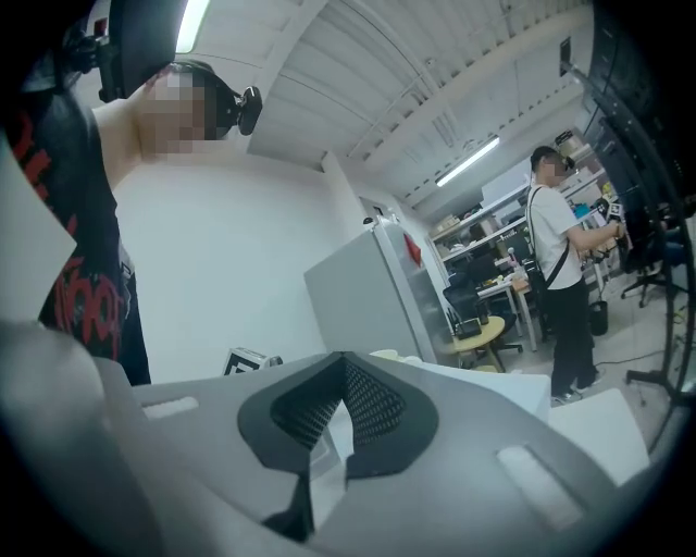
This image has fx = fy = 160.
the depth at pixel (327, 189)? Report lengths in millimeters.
Roughly 1653 mm
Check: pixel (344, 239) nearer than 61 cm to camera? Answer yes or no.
No
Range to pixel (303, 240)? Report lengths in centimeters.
Roughly 118.6 cm
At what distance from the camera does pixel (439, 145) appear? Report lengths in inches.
Roughly 77.8 in
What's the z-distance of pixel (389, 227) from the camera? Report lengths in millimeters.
Roughly 684 mm
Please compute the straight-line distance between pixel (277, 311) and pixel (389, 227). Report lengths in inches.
Roughly 28.7 in
